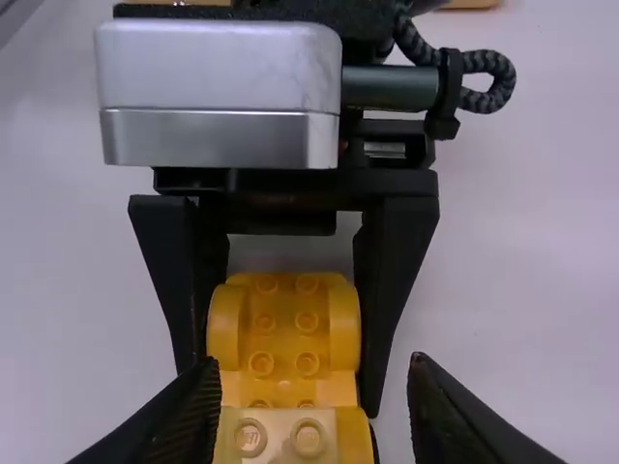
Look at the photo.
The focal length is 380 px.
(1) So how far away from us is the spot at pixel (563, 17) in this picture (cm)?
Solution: It's about 36.1 centimeters away.
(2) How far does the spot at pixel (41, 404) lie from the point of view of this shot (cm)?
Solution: About 14.9 centimeters.
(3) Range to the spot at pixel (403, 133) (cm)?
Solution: It's roughly 12.5 centimeters from the lens.
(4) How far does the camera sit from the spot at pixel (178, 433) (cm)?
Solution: Estimated at 7.7 centimeters.
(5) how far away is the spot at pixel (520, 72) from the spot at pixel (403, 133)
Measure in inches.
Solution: Close to 9.6 inches.
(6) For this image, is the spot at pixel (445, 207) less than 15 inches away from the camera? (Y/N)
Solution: Y
